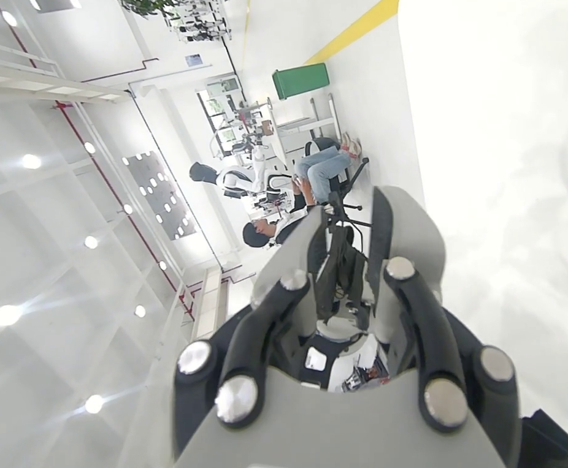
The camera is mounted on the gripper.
**I'd like the distance from the camera to the spot at pixel (138, 293).
a) 10.03 m b) 6.21 m**
b

**Work out which of the spot at pixel (88, 59) and the spot at pixel (181, 429) is closer to the camera.
a) the spot at pixel (181, 429) b) the spot at pixel (88, 59)**
a

**From where this photo was taken, how far away is the spot at pixel (155, 369)?
a) 6.06 m b) 17.97 m c) 10.43 m d) 3.52 m**
a

**Compute the depth of the spot at pixel (145, 416) in camera coordinates.
a) 5.60 m b) 2.57 m c) 1.18 m d) 12.20 m**
a

**Report the depth value at the spot at pixel (137, 299).
a) 20.21 m b) 6.18 m c) 13.62 m d) 9.18 m**
b

**how far away is the spot at pixel (89, 105) from the camera in this shot
a) 6.81 m b) 12.32 m**
a

**Find the distance between the spot at pixel (138, 293) and the spot at pixel (145, 416).
a) 2.10 m b) 0.96 m c) 0.44 m d) 4.56 m**
a

